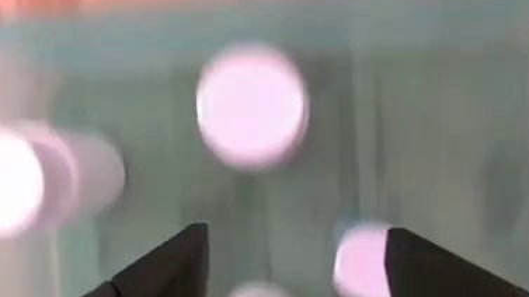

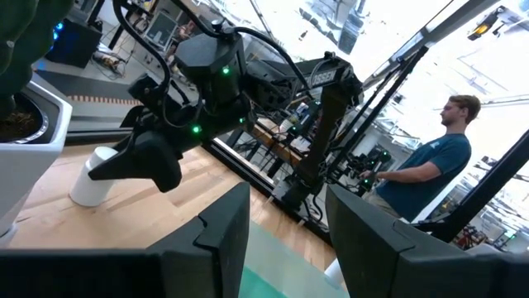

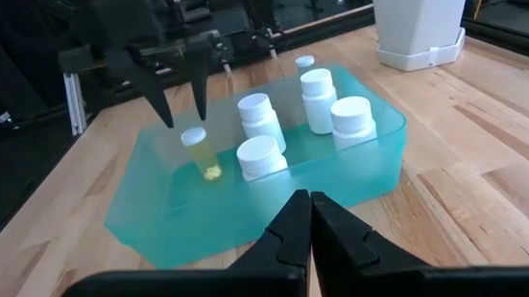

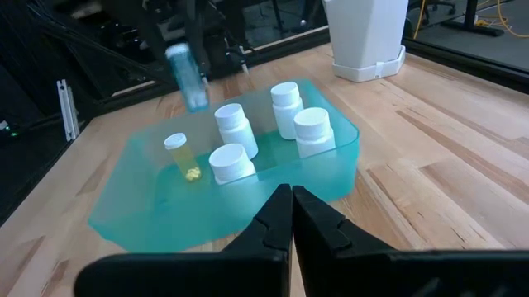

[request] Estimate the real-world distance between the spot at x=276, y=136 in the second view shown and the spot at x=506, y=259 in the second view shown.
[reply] 180.8 centimeters
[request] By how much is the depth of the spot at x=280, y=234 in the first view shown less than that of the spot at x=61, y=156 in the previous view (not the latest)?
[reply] 37.5 centimeters
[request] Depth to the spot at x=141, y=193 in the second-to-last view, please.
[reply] 32.2 centimeters
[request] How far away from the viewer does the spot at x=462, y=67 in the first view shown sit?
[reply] 20.6 centimeters
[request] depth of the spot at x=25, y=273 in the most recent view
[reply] 30.2 centimeters
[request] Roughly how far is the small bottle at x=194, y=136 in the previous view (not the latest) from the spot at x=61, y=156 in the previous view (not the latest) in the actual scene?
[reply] 38.5 centimeters
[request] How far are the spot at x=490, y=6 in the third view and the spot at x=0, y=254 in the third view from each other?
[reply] 419.6 centimeters
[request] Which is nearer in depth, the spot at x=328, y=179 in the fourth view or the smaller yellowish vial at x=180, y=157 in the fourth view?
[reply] the spot at x=328, y=179 in the fourth view
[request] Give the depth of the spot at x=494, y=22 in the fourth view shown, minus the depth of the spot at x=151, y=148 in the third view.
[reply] 246.4 centimeters
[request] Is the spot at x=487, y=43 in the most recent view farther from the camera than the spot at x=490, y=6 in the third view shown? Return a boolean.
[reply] false
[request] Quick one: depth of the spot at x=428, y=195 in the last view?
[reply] 25.2 centimeters
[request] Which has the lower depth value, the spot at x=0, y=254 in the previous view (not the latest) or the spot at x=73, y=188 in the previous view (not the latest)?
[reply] the spot at x=0, y=254 in the previous view (not the latest)
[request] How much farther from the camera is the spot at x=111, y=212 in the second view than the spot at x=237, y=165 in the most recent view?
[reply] 8.2 centimeters
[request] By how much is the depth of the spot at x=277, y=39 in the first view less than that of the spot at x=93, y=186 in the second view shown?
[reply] 11.2 centimeters
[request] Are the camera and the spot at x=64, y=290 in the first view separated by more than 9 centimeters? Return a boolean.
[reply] true
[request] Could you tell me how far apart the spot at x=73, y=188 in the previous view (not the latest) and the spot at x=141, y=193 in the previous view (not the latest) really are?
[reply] 21.6 centimeters
